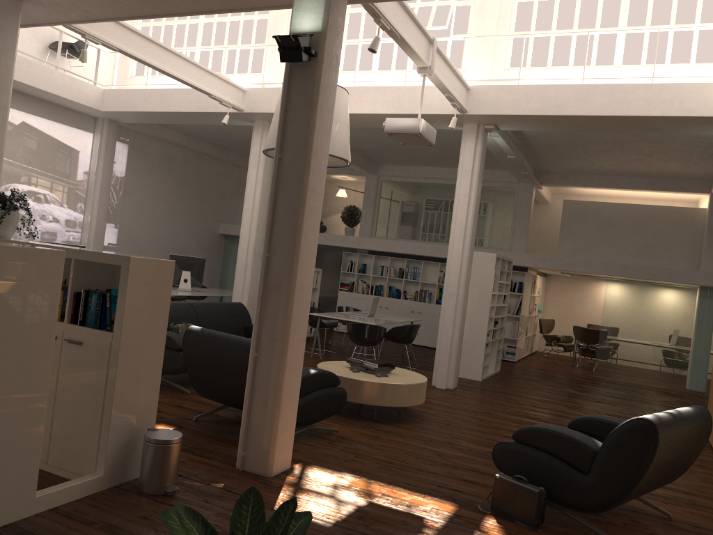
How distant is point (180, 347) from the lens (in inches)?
339

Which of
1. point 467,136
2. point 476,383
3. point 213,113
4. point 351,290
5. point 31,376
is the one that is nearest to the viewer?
point 31,376

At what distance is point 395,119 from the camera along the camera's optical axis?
28.6 ft

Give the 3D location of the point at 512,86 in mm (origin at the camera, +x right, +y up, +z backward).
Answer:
(2679, 3122, -10630)

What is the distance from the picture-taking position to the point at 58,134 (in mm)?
14628

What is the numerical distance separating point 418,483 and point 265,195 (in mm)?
8866

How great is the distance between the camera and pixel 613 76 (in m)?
11.0

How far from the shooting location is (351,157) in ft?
57.2

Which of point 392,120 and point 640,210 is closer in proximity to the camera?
point 392,120

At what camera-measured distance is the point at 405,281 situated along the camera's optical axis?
18.4 metres

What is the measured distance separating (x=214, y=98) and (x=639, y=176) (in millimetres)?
11064

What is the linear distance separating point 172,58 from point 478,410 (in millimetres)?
7988

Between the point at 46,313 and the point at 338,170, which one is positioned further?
the point at 338,170

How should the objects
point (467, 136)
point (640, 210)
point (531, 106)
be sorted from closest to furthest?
1. point (531, 106)
2. point (467, 136)
3. point (640, 210)

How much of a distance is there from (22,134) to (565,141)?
39.5 feet

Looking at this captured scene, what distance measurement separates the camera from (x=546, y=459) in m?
5.52

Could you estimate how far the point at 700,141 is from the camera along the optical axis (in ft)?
39.8

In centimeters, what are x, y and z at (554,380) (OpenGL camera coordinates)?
(462, -264, -1439)

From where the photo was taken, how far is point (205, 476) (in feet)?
18.3

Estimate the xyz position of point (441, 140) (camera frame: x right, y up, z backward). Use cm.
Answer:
(204, 305, -1480)

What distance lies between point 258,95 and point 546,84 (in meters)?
5.75

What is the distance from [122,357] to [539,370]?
1288cm
